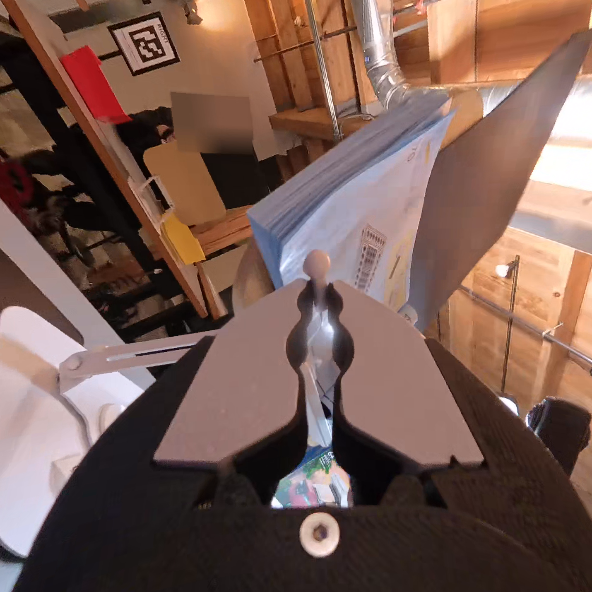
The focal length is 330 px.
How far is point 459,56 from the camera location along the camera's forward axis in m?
2.65

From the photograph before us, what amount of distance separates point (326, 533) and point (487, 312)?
4518mm

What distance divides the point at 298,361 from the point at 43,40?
148.5cm

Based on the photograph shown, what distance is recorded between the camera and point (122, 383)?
0.34 meters

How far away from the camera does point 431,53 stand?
263.0 centimetres

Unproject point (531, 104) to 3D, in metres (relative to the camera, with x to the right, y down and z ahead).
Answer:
(0.235, -0.189, 0.318)

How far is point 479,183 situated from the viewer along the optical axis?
31.9 centimetres

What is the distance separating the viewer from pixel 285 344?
9.3cm

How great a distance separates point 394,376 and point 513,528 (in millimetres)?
36

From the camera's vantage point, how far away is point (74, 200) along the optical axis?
191.3 centimetres

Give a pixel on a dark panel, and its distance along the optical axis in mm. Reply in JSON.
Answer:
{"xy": [496, 175], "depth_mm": 336}

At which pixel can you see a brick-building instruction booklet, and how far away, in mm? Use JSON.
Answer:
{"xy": [354, 210], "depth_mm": 187}

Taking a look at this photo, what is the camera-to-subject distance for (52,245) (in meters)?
2.18

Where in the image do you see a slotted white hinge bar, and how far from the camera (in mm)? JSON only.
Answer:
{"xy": [126, 356], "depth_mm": 253}

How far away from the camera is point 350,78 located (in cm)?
425.3

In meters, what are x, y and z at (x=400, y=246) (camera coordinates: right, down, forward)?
(0.080, -0.036, 0.246)

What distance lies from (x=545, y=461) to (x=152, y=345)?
0.804ft
